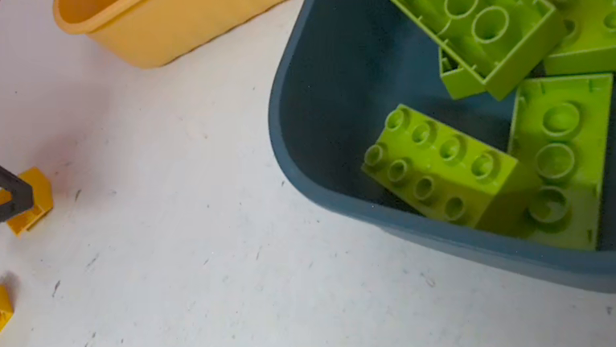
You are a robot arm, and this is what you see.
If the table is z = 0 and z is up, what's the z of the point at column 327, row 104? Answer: It's 4 cm up.
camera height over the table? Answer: It's 22 cm up.
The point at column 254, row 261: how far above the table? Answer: It's 0 cm up.
